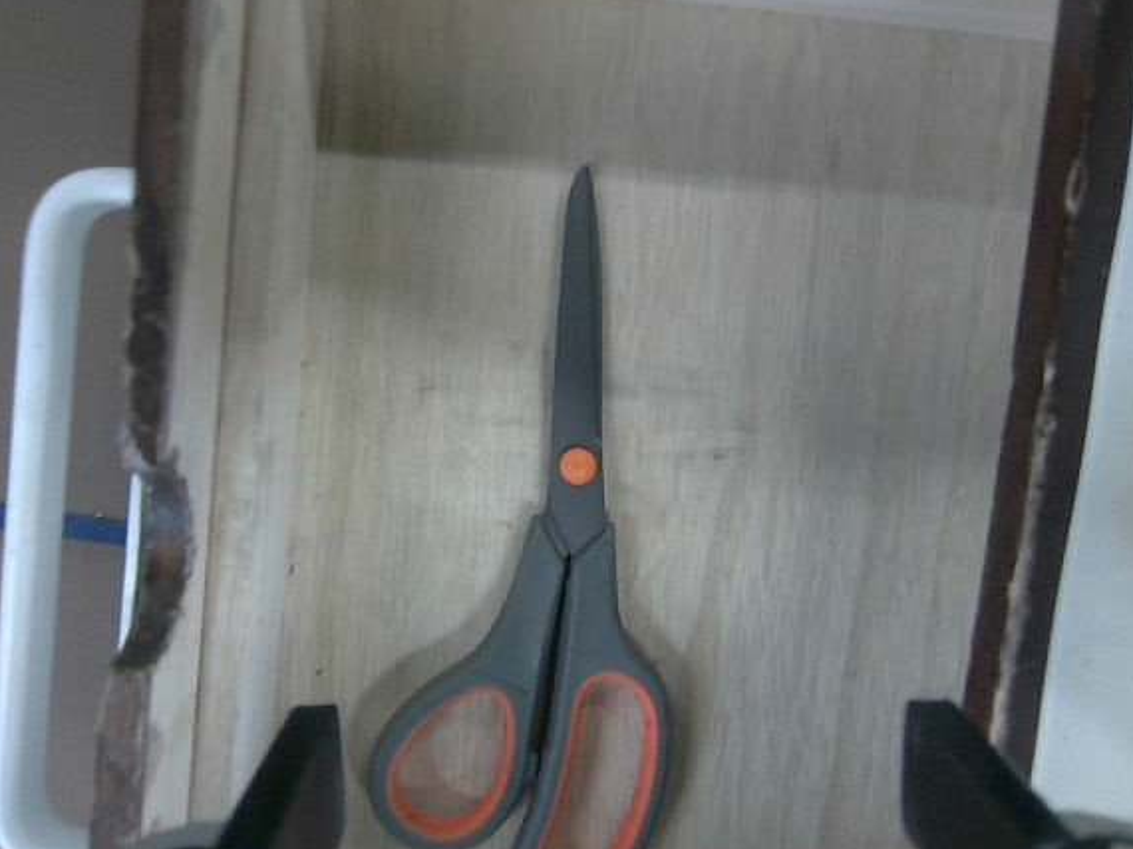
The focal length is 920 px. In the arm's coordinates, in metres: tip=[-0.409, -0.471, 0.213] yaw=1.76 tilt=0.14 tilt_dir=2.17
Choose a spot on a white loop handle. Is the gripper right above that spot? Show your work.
White loop handle: pixel (28, 828)
Where the gripper would land: (550, 593)
Offset right in the image ≈ -0.126 m
Offset up in the image ≈ -0.046 m
Image right, in the arm's axes = (cos(yaw), sin(yaw)) = (cos(1.76), sin(1.76)) = (-0.188, 0.982)
Image up, in the arm's axes = (-sin(yaw), cos(yaw)) = (-0.982, -0.188)
Move = offset right × image right + offset up × image up = -0.126 × (-0.188, 0.982) + (-0.046) × (-0.982, -0.188) = (0.069, -0.115) m
New position = tip + move = (-0.409, -0.471) + (0.069, -0.115) = (-0.340, -0.586) m
Length of the move = √(0.069² + (-0.115)²) = 0.134 m
Lined up (within 0.02 m)? 0.134 ≥ 0.02, so no
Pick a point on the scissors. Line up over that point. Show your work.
Scissors: pixel (563, 698)
Where the gripper would land: (550, 593)
Offset right in the image ≈ 0.003 m
Offset up in the image ≈ -0.028 m
Image right, in the arm's axes = (cos(yaw), sin(yaw)) = (cos(1.76), sin(1.76)) = (-0.188, 0.982)
Image up, in the arm's axes = (-sin(yaw), cos(yaw)) = (-0.982, -0.188)
Move = offset right × image right + offset up × image up = 0.003 × (-0.188, 0.982) + (-0.028) × (-0.982, -0.188) = (0.027, 0.008) m
New position = tip + move = (-0.409, -0.471) + (0.027, 0.008) = (-0.382, -0.463) m
Length of the move = √(0.027² + 0.008²) = 0.028 m
Lined up before the move (within 0.02 m)? 0.028 ≥ 0.02, so no
